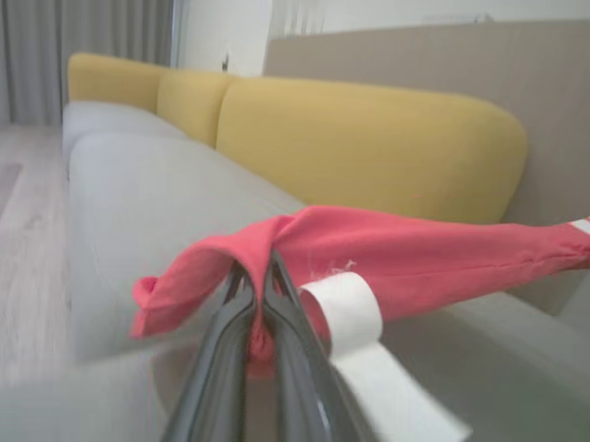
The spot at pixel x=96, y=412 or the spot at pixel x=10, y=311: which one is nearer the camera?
The spot at pixel x=96, y=412

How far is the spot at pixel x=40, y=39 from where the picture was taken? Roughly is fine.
Approx. 2.3m

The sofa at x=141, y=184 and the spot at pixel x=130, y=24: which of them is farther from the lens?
The spot at pixel x=130, y=24

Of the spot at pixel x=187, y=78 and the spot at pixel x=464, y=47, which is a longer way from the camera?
The spot at pixel x=187, y=78

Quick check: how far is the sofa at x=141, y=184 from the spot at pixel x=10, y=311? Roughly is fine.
Approx. 0.5m

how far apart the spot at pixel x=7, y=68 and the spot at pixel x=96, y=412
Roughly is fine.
Approx. 3.4m

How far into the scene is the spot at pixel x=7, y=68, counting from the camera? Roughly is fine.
Approx. 2.2m

